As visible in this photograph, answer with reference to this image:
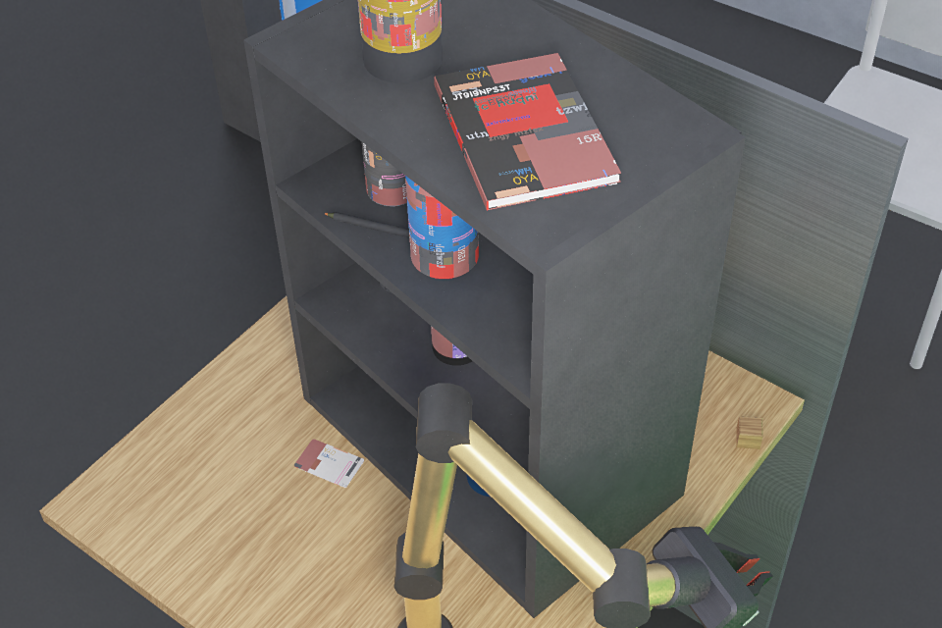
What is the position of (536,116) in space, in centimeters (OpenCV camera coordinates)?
(6.8, -20.6, 143.8)

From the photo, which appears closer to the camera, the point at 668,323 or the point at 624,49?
the point at 668,323

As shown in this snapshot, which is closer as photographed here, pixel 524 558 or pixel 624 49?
pixel 524 558

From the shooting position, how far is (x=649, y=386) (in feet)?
5.306

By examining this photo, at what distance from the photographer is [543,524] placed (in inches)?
54.16

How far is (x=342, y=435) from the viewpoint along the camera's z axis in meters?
1.984

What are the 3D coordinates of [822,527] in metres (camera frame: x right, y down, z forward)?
(0.748, 0.454, 2.934)

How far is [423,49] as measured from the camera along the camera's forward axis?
1.475 meters

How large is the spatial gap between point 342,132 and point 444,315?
32.0cm

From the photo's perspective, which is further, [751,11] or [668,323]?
[751,11]

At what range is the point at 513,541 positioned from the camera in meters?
1.841

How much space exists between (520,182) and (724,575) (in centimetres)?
48.8

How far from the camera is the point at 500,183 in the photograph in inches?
53.93

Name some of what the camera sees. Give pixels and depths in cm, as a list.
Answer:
- cube [749,433]: 193.6 cm

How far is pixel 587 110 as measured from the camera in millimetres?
1443

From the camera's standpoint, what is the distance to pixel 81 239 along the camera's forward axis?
11.664 ft

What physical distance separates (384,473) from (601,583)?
62.0cm

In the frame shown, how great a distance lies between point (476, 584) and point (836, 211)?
0.701 metres
